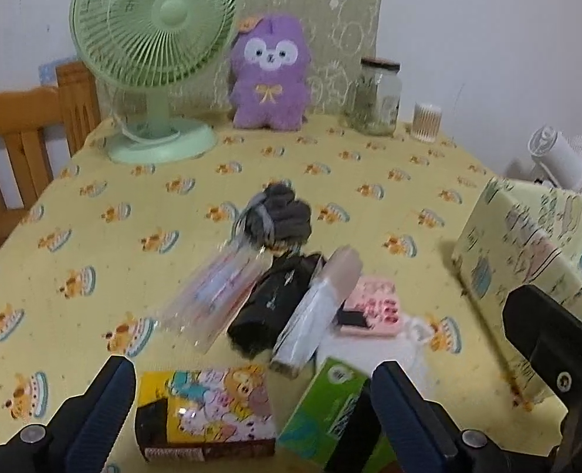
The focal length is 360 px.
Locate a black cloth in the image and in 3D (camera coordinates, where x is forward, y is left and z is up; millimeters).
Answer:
(273,304), at (226, 11, -43)

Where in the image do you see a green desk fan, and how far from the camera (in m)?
[156,37], 0.345 m

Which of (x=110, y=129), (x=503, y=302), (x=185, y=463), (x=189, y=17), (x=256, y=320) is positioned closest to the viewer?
(x=185, y=463)

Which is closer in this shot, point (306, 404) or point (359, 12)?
point (306, 404)

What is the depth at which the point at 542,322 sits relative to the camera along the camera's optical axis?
0.08 metres

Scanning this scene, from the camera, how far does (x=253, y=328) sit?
215mm

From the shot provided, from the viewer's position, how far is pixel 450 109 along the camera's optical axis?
0.75m

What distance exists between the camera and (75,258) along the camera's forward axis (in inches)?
11.54

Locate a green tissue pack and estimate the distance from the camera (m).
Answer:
(331, 415), 0.160 m

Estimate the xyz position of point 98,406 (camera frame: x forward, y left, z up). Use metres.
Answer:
(0.075, 0.049, -0.043)

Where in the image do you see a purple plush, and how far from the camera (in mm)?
(270,75), 564 mm

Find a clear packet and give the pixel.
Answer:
(215,298)

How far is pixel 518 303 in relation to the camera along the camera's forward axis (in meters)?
0.09

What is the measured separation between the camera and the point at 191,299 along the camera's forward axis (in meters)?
0.24

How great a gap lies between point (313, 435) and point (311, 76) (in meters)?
0.66

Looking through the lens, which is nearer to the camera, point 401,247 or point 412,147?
point 401,247

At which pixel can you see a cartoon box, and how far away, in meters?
(209,412), 0.169 meters

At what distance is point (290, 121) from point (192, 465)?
1.802 ft

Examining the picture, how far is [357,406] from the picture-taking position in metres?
0.16

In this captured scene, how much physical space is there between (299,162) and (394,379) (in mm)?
428

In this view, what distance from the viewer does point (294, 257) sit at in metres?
0.25

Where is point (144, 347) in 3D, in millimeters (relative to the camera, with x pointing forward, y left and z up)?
(224, 99, -75)

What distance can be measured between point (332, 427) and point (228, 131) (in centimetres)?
53.2
